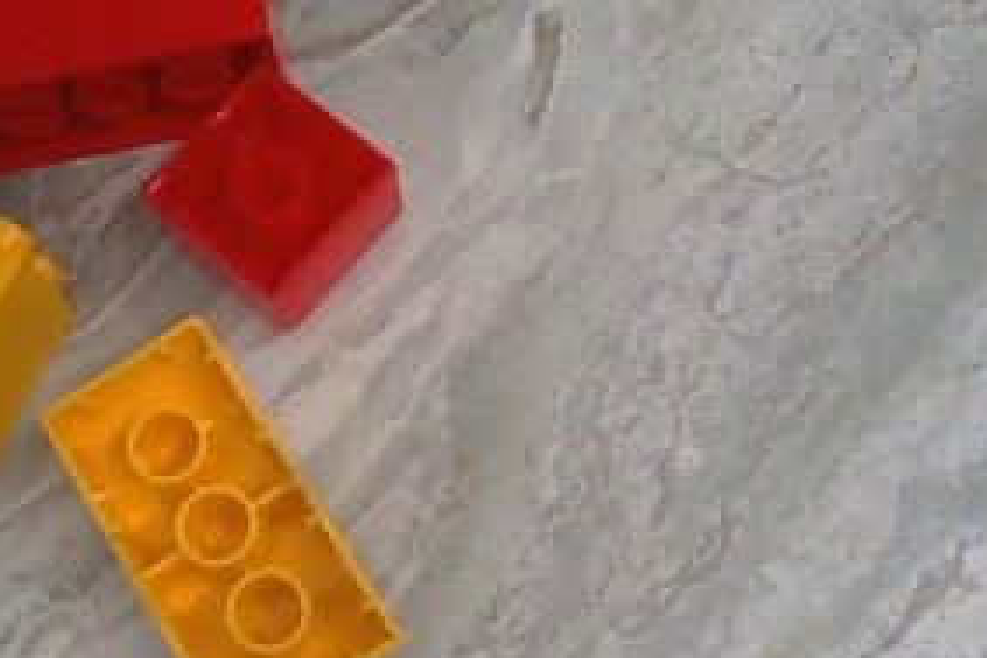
[request] To widen the gap between the red lego @ (x=54, y=68) and the small red plastic brick @ (x=278, y=190) by moving only the red lego @ (x=54, y=68), should it be shoved left or right in the image?
[reply] left
[request] In pixel coordinates with the origin at the top-left and y increasing downward, which has the larger y value: the small red plastic brick @ (x=278, y=190) or the red lego @ (x=54, y=68)?
[reply] the small red plastic brick
[request] Making a two-panel strip of the red lego @ (x=54, y=68) and the small red plastic brick @ (x=278, y=190) arranged as they are in the photo, which panel goes on the left, the red lego @ (x=54, y=68) or the small red plastic brick @ (x=278, y=190)?
[reply] the red lego
